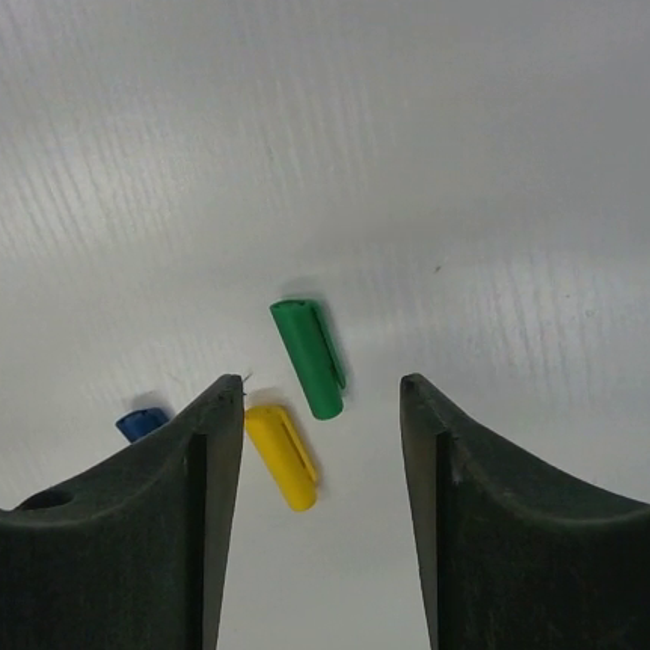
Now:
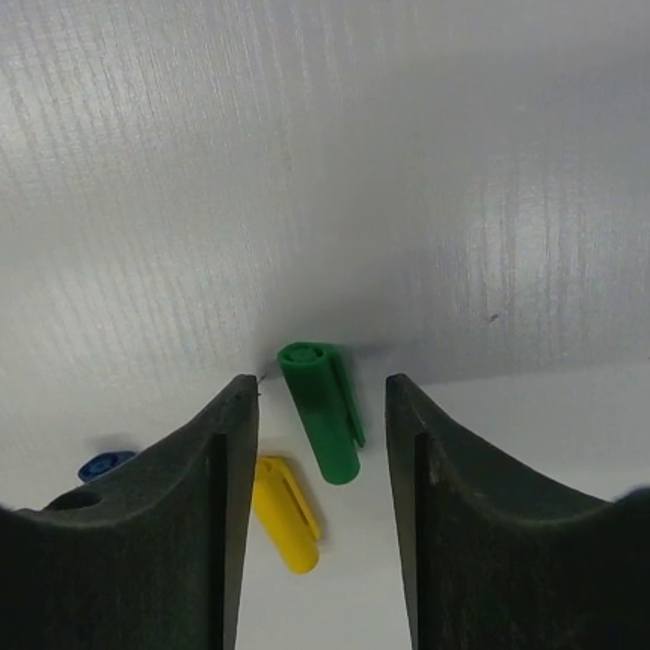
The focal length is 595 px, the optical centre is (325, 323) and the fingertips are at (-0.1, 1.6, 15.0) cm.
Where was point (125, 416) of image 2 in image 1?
[153, 378]
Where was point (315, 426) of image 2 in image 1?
[303, 366]
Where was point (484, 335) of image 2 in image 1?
[432, 282]
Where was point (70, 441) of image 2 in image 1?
[107, 402]
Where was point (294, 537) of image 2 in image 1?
[293, 477]
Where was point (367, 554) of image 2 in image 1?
[363, 496]
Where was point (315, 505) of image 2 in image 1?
[311, 450]
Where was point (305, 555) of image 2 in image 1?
[303, 495]
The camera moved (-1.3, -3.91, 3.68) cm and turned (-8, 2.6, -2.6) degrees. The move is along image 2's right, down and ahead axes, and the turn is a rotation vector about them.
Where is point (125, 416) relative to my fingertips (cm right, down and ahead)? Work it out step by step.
In image 1: (153, 378)
Lens distortion: small
Without the rotation = (153, 378) rotated by (8, -2.6, 2.6) degrees = (123, 286)
Shift in y = 286 - 416 = -130 px
Pixels from centre = 286 - 323 = -37 px
Depth = (focal length * move down - pixels from centre * move ahead) / shift = (595 * (-3.91) - (-37) * 3.68) / (-130) = (-2326.45 - (-136.16)) / (-130) = -2190.29 / (-130) = 16.8 cm
Right of the camera = (x - centre x) * depth / focal length = (125 - 325) * 16.8 / 595 = -5.6 cm
Down from the camera = (y - centre y) * depth / focal length = (416 - 323) * 16.8 / 595 = 2.6 cm
Offset = (right, down, depth) - fingertips = (-5.6, 2.6, 16.8) - (-0.1, 1.6, 15.0) = (-5.5, 1.0, 1.8) cm
Would closing now pinch that exact spot? no
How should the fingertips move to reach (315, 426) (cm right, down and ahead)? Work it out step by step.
In image 1: (303, 366)
Lens distortion: small
Without the rotation = (303, 366) rotated by (8, -2.6, 2.6) degrees = (276, 281)
Shift in y = 281 - 426 = -145 px
Pixels from centre = 281 - 323 = -42 px
Depth = (focal length * move down - pixels from centre * move ahead) / shift = (595 * (-3.91) - (-42) * 3.68) / (-145) = (-2326.45 - (-154.56)) / (-145) = -2171.89 / (-145) = 15.0 cm
Right of the camera = (x - centre x) * depth / focal length = (315 - 325) * 15.0 / 595 = -0.3 cm
Down from the camera = (y - centre y) * depth / focal length = (426 - 323) * 15.0 / 595 = 2.6 cm
Offset = (right, down, depth) - fingertips = (-0.3, 2.6, 15.0) - (-0.1, 1.6, 15.0) = (-0.2, 1.0, 0.0) cm
Would closing now pinch that exact spot? yes
